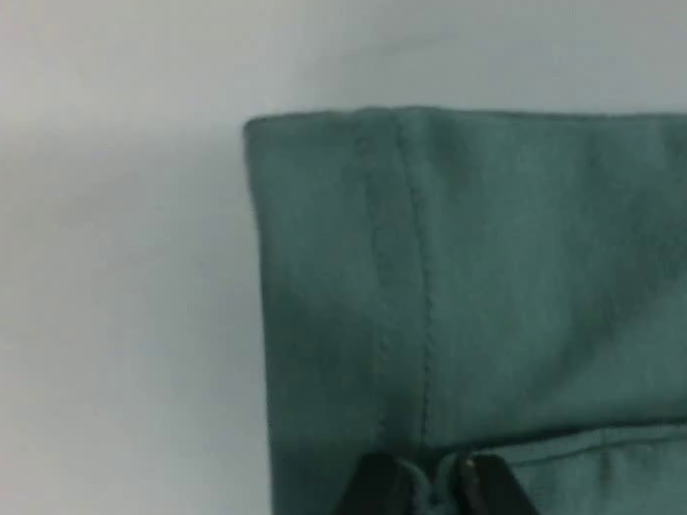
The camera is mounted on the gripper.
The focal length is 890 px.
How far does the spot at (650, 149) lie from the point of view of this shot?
6.8 in
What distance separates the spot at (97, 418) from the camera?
7.7 in
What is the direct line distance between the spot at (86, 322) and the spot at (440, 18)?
3.7 in
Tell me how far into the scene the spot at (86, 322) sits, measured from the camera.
7.5 in
